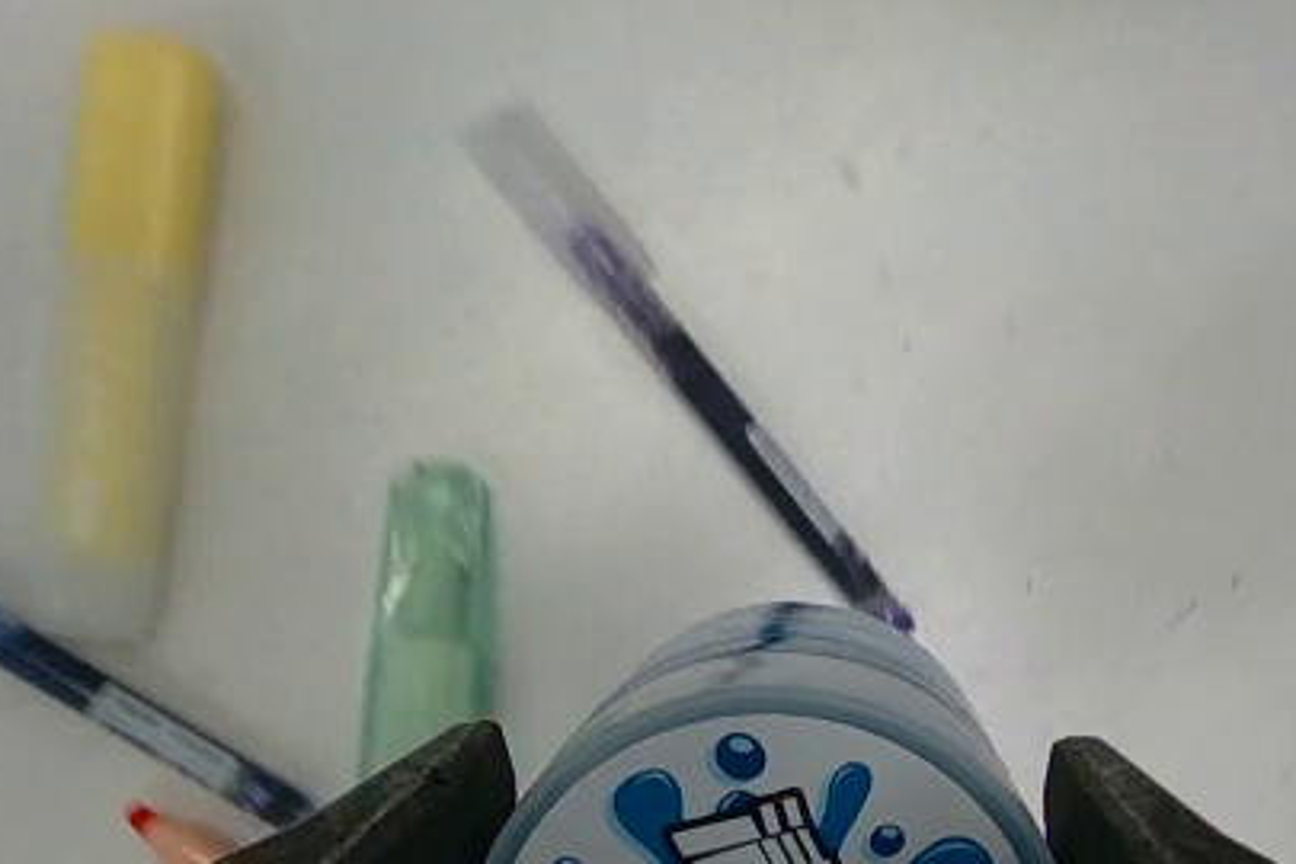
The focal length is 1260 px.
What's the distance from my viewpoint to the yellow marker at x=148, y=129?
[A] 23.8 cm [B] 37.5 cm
[A] 23.8 cm
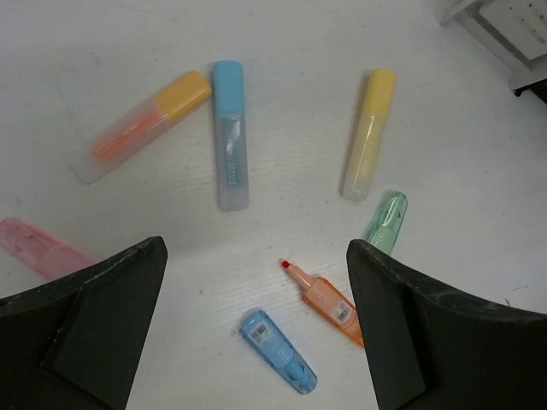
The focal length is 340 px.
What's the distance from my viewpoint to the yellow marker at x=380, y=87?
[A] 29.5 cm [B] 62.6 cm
[A] 29.5 cm
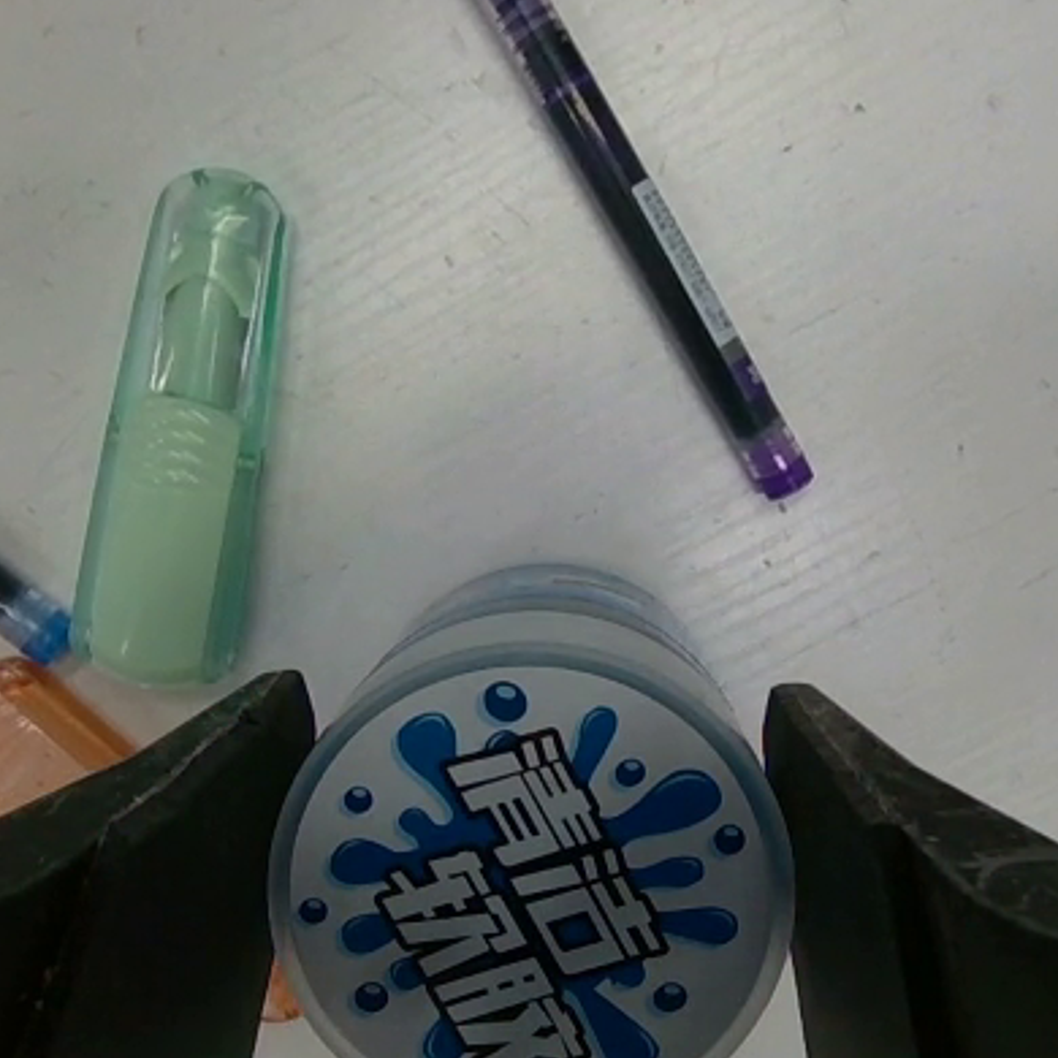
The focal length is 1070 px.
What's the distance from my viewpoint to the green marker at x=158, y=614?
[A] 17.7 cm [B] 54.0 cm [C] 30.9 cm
[A] 17.7 cm
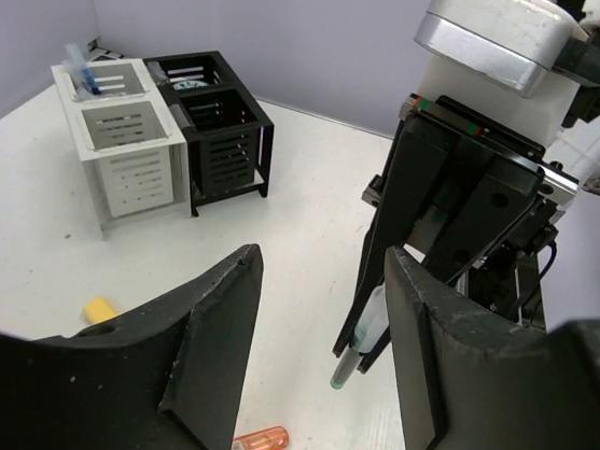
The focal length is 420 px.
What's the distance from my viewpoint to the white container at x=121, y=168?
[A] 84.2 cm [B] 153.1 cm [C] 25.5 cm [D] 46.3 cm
[D] 46.3 cm
